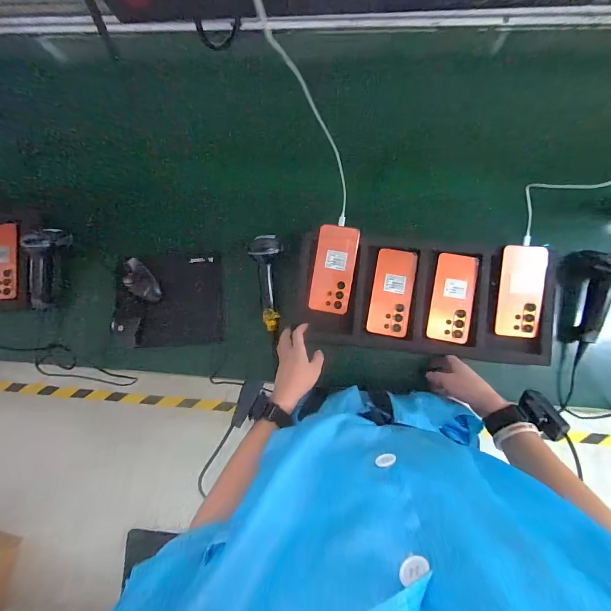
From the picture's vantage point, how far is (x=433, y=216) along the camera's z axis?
0.61 m

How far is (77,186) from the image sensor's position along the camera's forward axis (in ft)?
2.13

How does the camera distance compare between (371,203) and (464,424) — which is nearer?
(464,424)

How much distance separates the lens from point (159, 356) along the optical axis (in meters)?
0.67

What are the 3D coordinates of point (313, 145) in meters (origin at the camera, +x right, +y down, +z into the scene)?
(0.014, -0.293, 0.585)

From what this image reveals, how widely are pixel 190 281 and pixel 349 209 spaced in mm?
360

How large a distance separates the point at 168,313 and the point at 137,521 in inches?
56.20

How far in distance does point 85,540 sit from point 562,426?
191.3 centimetres

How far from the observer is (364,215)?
617 mm

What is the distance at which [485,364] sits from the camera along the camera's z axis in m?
0.62

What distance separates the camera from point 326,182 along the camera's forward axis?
610 mm

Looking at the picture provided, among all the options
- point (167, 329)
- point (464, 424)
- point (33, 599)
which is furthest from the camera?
point (33, 599)

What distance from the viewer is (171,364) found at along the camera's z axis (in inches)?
26.37

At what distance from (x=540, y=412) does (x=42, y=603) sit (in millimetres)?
2029

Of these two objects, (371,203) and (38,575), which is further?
(38,575)

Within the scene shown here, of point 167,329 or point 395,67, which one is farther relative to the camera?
point 167,329

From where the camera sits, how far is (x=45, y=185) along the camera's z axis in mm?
642

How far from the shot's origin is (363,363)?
617 mm

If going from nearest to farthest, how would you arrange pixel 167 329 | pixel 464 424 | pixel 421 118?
pixel 464 424 → pixel 421 118 → pixel 167 329

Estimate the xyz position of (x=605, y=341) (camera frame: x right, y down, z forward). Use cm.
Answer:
(59.4, 7.1, 63.5)

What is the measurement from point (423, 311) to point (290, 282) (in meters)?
0.27

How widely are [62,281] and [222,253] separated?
13.95 inches

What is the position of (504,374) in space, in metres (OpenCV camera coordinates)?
(0.378, 0.132, 0.608)
